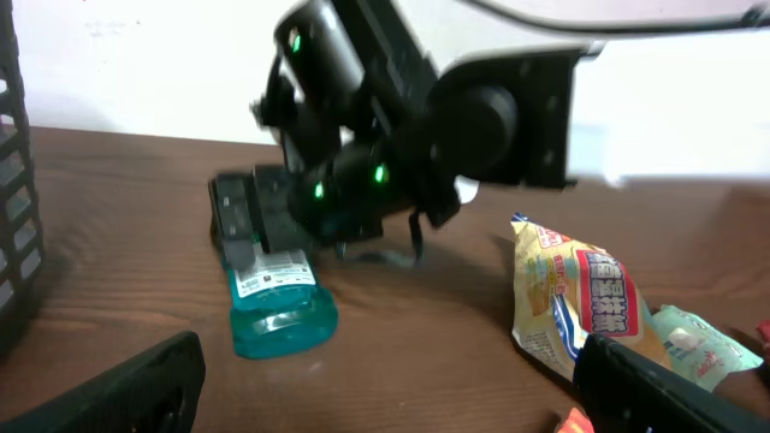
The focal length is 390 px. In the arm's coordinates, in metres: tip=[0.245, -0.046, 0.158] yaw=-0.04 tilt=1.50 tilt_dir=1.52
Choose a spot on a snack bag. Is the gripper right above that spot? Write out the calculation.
Snack bag: pixel (581, 290)
Going straight down, the gripper lands: below the image
Error right in the image ≈ 0.189 m
Error up in the image ≈ 0.189 m
Image right, in the arm's axes = (cos(yaw), sin(yaw)) = (cos(-0.04), sin(-0.04)) = (0.999, -0.040)
Image up, in the arm's axes = (-sin(yaw), cos(yaw)) = (0.040, 0.999)
Move = error right × image right + error up × image up = 0.189 × (0.999, -0.040) + 0.189 × (0.040, 0.999) = (0.196, 0.181) m
New position = tip + move = (0.245, -0.046) + (0.196, 0.181) = (0.441, 0.135) m
Length of the move = √(0.196² + 0.181²) = 0.267 m
Lined up (within 0.02 m)? 0.267 ≥ 0.02, so no
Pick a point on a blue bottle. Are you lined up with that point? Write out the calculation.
Blue bottle: pixel (284, 310)
Going straight down, the gripper lands: below the image
Error right in the image ≈ -0.047 m
Error up in the image ≈ 0.135 m
Image right, in the arm's axes = (cos(yaw), sin(yaw)) = (cos(-0.04), sin(-0.04)) = (0.999, -0.040)
Image up, in the arm's axes = (-sin(yaw), cos(yaw)) = (0.040, 0.999)
Move = error right × image right + error up × image up = -0.047 × (0.999, -0.040) + 0.135 × (0.040, 0.999) = (-0.042, 0.137) m
New position = tip + move = (0.245, -0.046) + (-0.042, 0.137) = (0.203, 0.091) m
Length of the move = √((-0.042)² + 0.137²) = 0.143 m
Lined up (within 0.02 m)? 0.143 ≥ 0.02, so no
